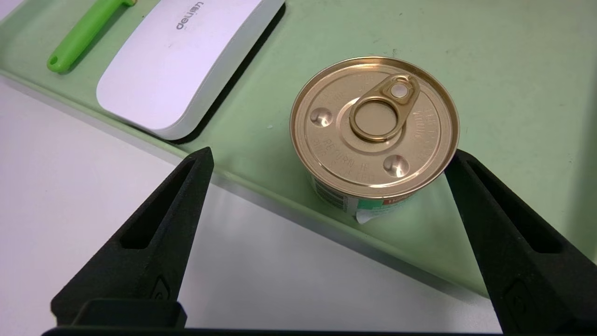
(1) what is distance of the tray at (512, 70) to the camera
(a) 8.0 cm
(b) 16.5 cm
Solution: (b) 16.5 cm
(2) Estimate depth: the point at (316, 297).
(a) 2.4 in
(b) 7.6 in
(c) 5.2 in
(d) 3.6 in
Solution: (c) 5.2 in
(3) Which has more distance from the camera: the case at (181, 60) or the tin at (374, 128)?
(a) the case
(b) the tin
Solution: (a) the case
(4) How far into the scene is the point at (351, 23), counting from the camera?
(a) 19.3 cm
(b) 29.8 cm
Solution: (a) 19.3 cm
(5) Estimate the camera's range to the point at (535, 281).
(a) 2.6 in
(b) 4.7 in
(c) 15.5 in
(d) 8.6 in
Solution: (a) 2.6 in
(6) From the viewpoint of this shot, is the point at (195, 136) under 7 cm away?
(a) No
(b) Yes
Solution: (a) No
